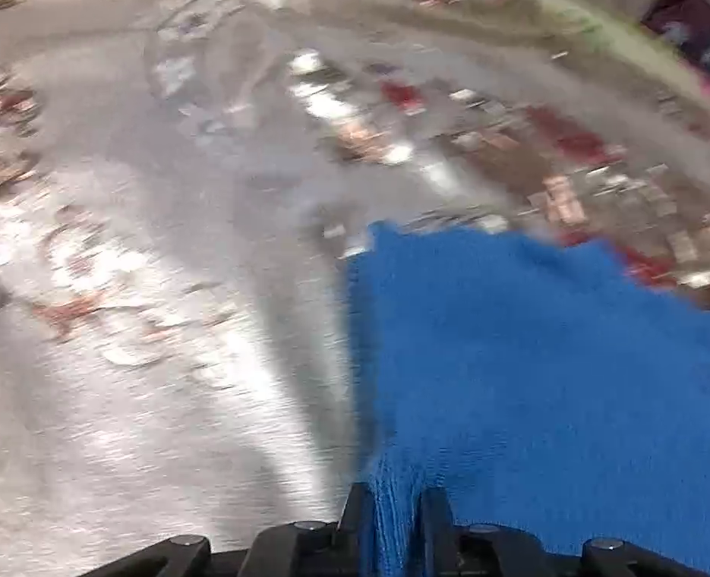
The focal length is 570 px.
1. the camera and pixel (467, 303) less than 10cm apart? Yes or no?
No
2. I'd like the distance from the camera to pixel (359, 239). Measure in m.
About 0.246m
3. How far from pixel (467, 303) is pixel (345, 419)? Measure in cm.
About 6.5cm
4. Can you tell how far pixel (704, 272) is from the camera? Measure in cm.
About 34.9cm
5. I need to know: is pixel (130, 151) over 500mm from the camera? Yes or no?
No
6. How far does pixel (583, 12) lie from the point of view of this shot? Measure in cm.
About 89.3cm
